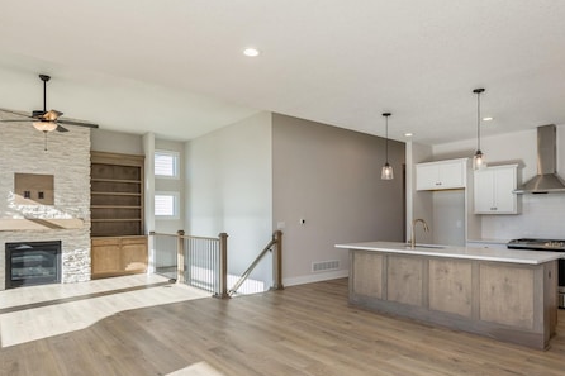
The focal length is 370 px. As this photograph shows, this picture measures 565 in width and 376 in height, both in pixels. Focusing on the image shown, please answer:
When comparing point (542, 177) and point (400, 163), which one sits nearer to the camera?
point (542, 177)

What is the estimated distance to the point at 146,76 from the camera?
420cm

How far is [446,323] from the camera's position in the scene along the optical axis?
13.5 ft

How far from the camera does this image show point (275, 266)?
6580mm

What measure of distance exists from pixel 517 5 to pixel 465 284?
2.81 metres

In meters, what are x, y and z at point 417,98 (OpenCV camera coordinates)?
(1.69, -1.11, 4.57)

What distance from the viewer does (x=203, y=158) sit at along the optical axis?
9066 millimetres

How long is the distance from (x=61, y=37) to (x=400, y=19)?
8.94ft

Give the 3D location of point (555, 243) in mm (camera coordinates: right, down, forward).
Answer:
(3996, 812, 5035)

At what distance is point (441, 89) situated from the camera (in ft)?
13.9

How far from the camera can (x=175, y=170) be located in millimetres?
9992

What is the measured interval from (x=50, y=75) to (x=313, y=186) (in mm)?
4394

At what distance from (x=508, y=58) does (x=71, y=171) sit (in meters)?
7.86

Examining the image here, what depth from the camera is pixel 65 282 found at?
7.66 m

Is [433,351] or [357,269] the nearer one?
[433,351]

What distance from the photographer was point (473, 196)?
6.28 meters

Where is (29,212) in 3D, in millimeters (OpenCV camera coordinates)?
(-4700, 486, 7461)

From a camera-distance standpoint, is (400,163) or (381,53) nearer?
(381,53)

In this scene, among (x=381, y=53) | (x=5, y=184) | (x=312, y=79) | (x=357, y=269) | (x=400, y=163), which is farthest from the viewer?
(x=400, y=163)

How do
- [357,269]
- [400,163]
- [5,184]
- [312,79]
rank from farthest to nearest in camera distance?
[400,163] → [5,184] → [357,269] → [312,79]

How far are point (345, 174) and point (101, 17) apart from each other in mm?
5570

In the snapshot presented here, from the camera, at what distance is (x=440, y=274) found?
423 cm

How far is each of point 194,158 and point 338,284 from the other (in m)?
4.86
